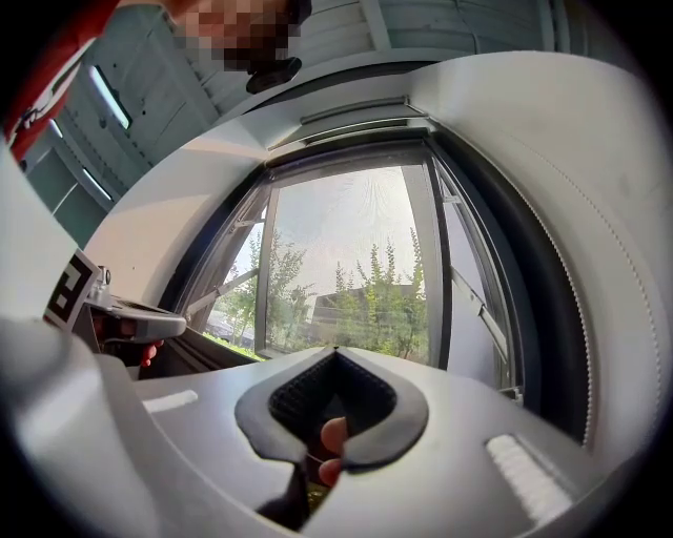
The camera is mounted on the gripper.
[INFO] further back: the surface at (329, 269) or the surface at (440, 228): the surface at (329, 269)
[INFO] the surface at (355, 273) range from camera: 0.539 meters
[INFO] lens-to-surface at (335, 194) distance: 0.603 meters
